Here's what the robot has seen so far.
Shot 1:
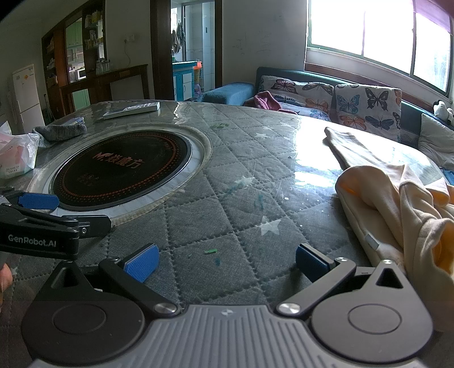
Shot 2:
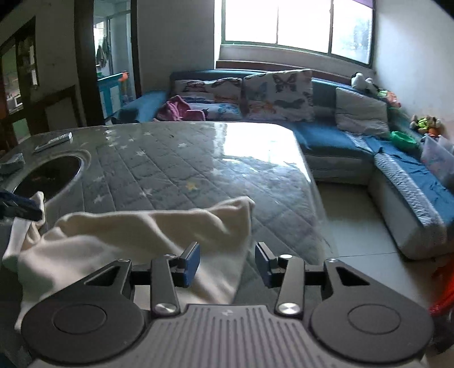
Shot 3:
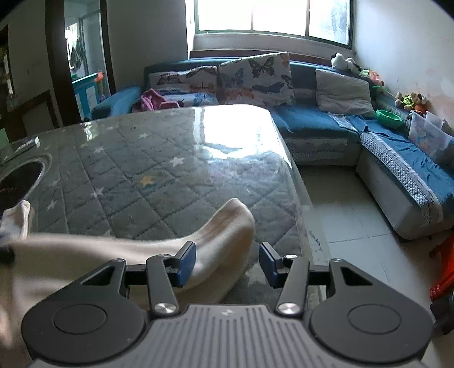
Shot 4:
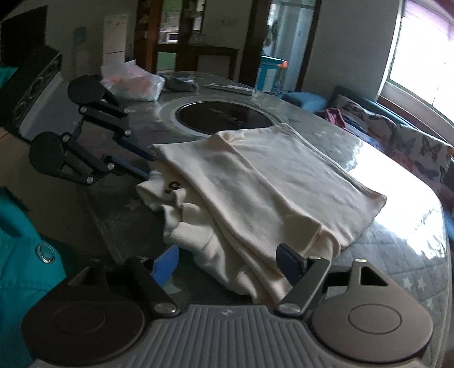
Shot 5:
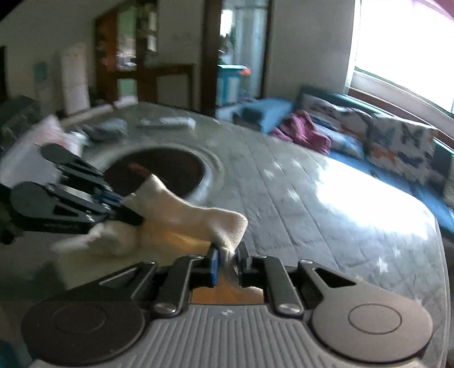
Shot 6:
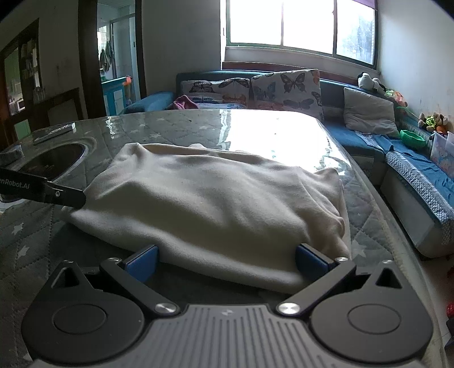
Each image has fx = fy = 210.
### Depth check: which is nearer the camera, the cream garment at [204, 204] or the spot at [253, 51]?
the cream garment at [204, 204]

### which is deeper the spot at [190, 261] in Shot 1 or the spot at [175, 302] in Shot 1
the spot at [190, 261] in Shot 1

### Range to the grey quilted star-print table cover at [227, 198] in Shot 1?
around 21.2 cm

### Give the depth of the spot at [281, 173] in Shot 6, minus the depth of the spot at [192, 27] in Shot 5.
-153.7 cm

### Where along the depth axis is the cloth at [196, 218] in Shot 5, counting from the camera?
around 17.2 cm

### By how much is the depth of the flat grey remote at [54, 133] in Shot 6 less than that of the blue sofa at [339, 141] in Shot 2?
86.1 cm

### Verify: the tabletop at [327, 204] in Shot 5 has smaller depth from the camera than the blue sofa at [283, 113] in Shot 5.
yes

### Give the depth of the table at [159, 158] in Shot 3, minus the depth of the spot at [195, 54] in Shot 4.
-193.7 cm

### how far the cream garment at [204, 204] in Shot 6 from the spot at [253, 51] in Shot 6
around 248.5 cm

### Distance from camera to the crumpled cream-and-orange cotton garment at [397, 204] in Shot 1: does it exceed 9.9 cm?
yes

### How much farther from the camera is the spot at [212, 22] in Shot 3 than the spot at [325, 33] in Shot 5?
58.5 cm

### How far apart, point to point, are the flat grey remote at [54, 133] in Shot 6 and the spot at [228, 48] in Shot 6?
around 219.6 cm

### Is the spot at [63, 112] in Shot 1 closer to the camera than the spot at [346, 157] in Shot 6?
no

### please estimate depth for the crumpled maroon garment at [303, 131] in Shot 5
around 131.1 cm

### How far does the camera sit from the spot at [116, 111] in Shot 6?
around 265.8 cm

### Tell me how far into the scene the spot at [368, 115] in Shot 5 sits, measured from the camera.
around 130.2 cm

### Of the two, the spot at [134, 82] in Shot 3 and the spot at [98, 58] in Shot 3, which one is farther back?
the spot at [98, 58] in Shot 3

